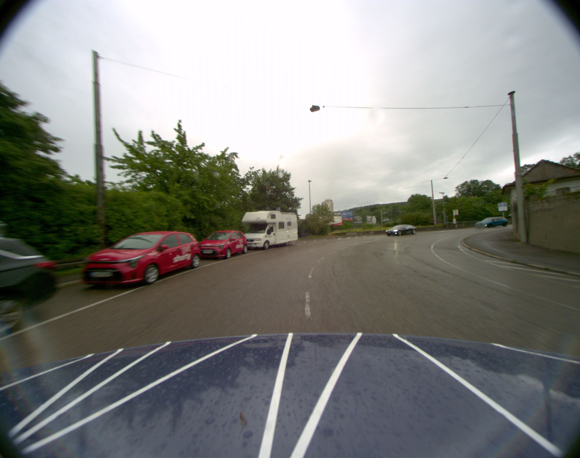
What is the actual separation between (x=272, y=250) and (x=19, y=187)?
38.4ft

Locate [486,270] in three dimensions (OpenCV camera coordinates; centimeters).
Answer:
(833, 169, 870)

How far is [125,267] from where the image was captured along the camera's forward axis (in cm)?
507

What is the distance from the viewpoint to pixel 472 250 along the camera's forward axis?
14536 millimetres

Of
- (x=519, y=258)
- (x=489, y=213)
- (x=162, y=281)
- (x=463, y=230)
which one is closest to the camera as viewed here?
(x=162, y=281)

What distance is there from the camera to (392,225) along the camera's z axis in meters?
43.4

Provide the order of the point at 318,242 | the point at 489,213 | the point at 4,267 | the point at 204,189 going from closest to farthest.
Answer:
the point at 4,267 < the point at 204,189 < the point at 318,242 < the point at 489,213

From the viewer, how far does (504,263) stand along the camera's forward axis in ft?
32.9

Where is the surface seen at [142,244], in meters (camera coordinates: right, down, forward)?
(-4.98, 0.43, 6.81)

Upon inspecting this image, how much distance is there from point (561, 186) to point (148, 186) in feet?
96.2

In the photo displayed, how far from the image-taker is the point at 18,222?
258 inches

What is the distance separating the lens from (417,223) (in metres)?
37.8

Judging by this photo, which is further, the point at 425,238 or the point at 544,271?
the point at 425,238

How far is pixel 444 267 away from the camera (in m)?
9.43

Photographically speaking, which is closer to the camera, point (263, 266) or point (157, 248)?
point (157, 248)

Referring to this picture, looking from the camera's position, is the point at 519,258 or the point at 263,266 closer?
the point at 263,266

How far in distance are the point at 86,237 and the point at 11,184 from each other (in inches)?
114

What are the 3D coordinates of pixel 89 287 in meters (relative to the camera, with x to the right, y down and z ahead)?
(-4.91, 1.38, 4.96)

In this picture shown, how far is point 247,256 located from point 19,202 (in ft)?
28.8

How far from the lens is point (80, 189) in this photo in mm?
9064

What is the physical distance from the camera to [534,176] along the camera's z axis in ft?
51.1

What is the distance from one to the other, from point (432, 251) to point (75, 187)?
21.1 metres

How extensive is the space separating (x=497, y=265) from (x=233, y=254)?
13289 millimetres
